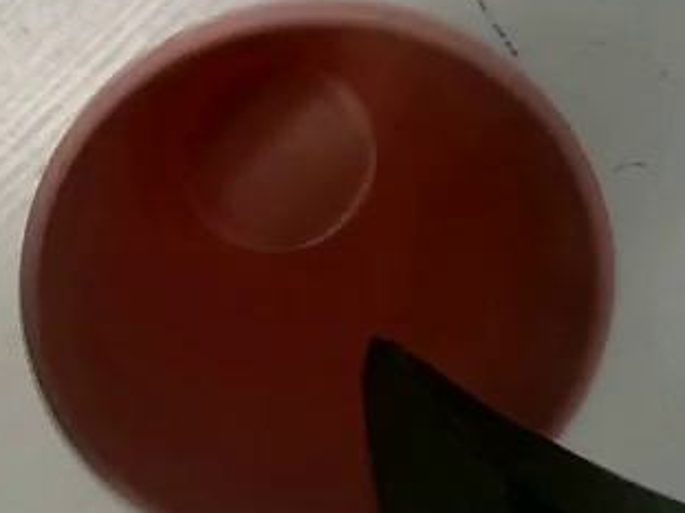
Q: Give me the range from the camera to the surface at (x=27, y=97).
A: Roughly 24.2 centimetres from the viewpoint.
Q: From where this photo was taken, how far away is the surface at (x=265, y=507)?
A: Somewhere near 13.9 centimetres.
Q: Distance of the surface at (x=27, y=97) relative to the surface at (x=265, y=507)?
A: About 15.6 centimetres, straight-line.
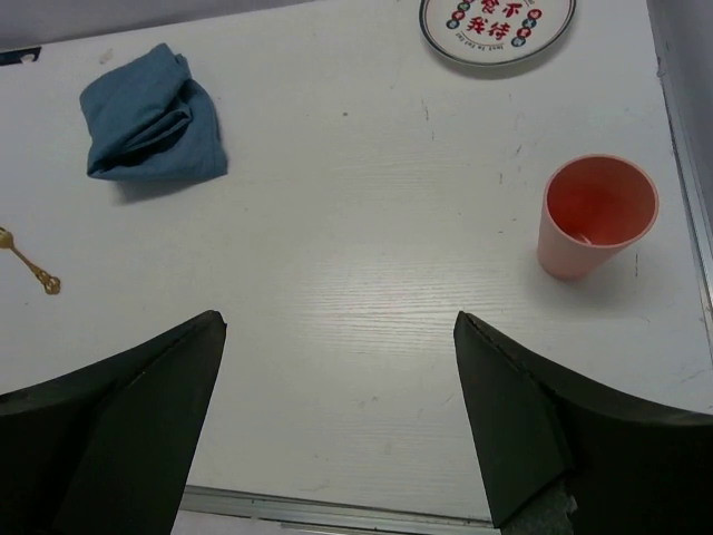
Q: Give me the range from the camera to the surface at (x=260, y=57).
A: Roughly 66.7 centimetres from the viewpoint.
Q: From where this photo was taken, how far away is the surface at (x=425, y=211)?
A: Somewhere near 52.8 centimetres.
Q: Distance of the surface at (x=425, y=211) relative to the surface at (x=505, y=190)?
A: About 9.7 centimetres, straight-line.
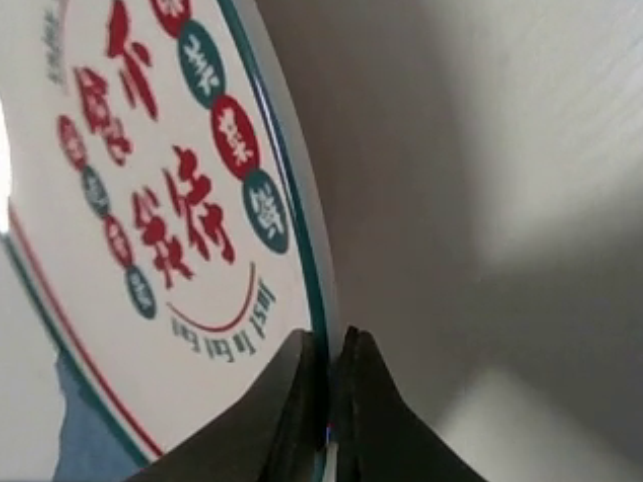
Q: Give me the range from the camera to the surface at (x=412, y=448).
A: Roughly 8.9 centimetres from the viewpoint.
Q: From where this photo was taken, how far away is the surface at (x=96, y=41)?
A: Somewhere near 19.9 centimetres.
Q: Distance of the surface at (x=33, y=327) relative to the surface at (x=185, y=31)?
A: About 25.2 centimetres, straight-line.
